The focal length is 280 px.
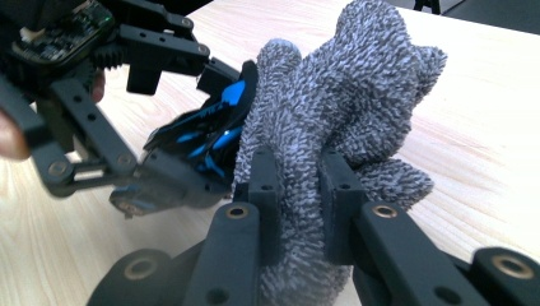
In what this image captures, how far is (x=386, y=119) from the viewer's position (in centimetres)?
8.8

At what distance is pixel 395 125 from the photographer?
0.088 meters

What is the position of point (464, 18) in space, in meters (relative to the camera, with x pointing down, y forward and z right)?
(-0.361, 0.739, 0.523)

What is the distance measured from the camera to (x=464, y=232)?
7.59 inches

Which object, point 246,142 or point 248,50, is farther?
point 248,50

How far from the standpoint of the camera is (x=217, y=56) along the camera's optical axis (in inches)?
15.88

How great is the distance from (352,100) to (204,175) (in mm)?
73

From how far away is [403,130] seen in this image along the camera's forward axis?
0.088m

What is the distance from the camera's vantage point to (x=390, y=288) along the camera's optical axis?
5.1cm

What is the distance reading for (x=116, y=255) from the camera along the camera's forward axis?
0.234 metres

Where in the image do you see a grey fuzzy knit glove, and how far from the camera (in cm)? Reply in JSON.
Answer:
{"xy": [344, 128], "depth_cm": 9.5}

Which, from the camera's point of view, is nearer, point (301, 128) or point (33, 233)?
point (301, 128)

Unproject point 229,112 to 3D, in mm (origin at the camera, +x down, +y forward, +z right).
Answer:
(-21, 145, -21)

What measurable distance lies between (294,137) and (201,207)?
67 mm

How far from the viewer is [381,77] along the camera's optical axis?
0.084 metres

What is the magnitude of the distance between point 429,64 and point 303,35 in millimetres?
328

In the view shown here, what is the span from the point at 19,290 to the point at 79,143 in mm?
205

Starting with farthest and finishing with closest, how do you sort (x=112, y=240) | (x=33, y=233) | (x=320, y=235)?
(x=33, y=233), (x=112, y=240), (x=320, y=235)
